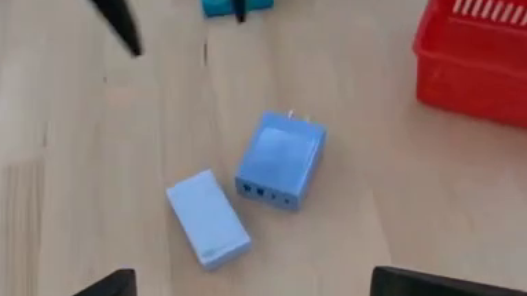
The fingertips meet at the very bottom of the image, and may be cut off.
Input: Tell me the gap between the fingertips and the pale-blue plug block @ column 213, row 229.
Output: 18.2 cm
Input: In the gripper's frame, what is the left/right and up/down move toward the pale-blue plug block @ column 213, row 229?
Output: 1.3 cm to the left; 5.7 cm down
